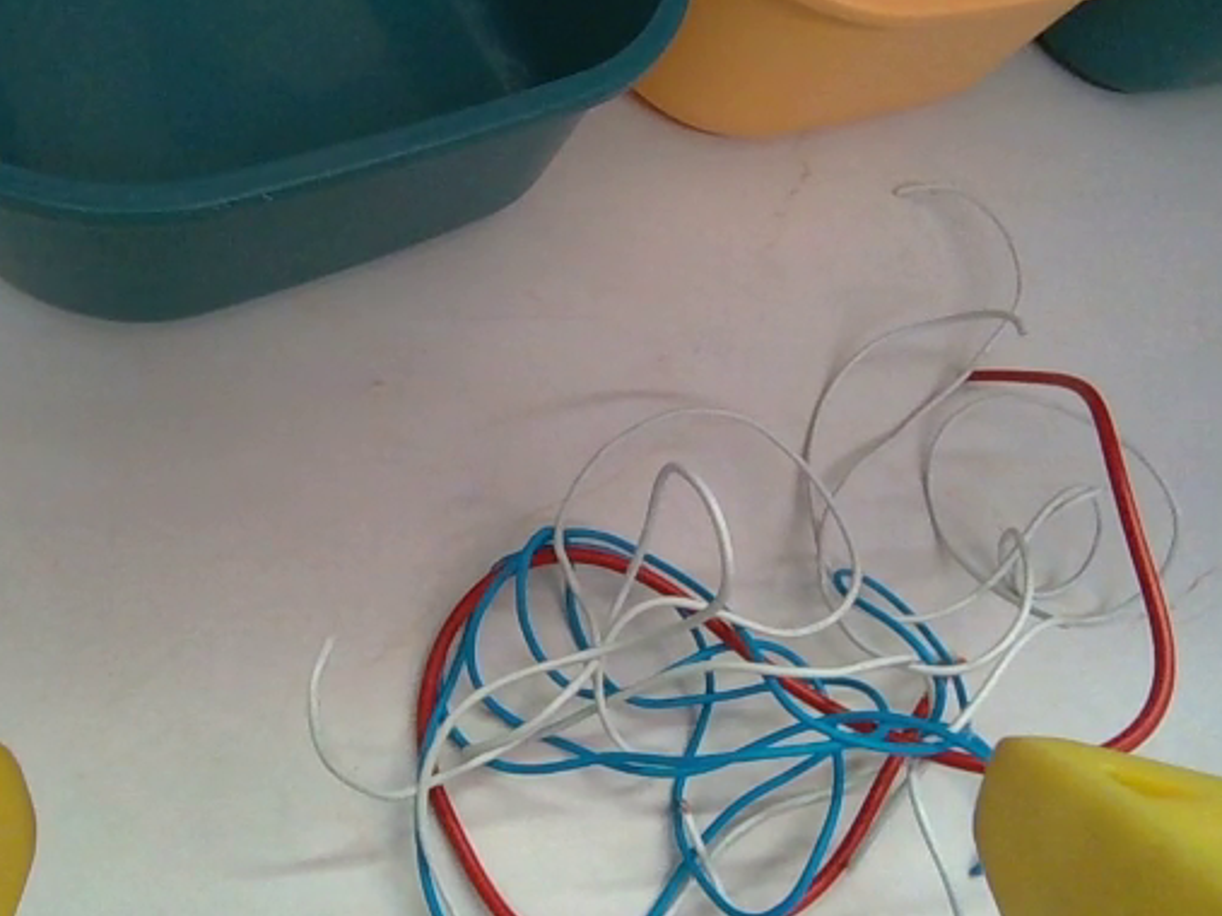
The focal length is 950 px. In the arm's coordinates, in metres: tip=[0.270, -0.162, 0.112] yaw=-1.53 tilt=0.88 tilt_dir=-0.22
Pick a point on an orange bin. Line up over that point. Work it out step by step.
Orange bin: at (818, 47)
Spot straight below the gripper: (349, 809)
Offset right in the picture: about 0.092 m
Offset up in the picture: about 0.160 m
Picture right, in the arm's axes = (cos(yaw), sin(yaw)) = (cos(-1.53), sin(-1.53)) = (0.041, -0.999)
Picture up, in the arm's axes = (-sin(yaw), cos(yaw)) = (0.999, 0.041)
Move = offset right * picture right + offset up * picture up = 0.092 * (0.041, -0.999) + 0.160 * (0.999, 0.041) = (0.164, -0.085) m
New position = tip + move = (0.270, -0.162) + (0.164, -0.085) = (0.434, -0.247) m
Length of the move = sqrt(0.164^2 + (-0.085)^2) = 0.185 m
Already lined up (within 0.02 m)? 0.185 >= 0.02, so no
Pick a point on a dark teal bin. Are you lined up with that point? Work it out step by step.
Dark teal bin: at (181, 87)
Spot straight below the gripper: (349, 809)
Offset right in the picture: about -0.048 m
Offset up in the picture: about 0.156 m
Picture right, in the arm's axes = (cos(yaw), sin(yaw)) = (cos(-1.53), sin(-1.53)) = (0.041, -0.999)
Picture up, in the arm's axes = (-sin(yaw), cos(yaw)) = (0.999, 0.041)
Move = offset right * picture right + offset up * picture up = -0.048 * (0.041, -0.999) + 0.156 * (0.999, 0.041) = (0.154, 0.054) m
New position = tip + move = (0.270, -0.162) + (0.154, 0.054) = (0.424, -0.108) m
Length of the move = sqrt(0.154^2 + 0.054^2) = 0.163 m
Lined up (within 0.02 m)? 0.163 >= 0.02, so no
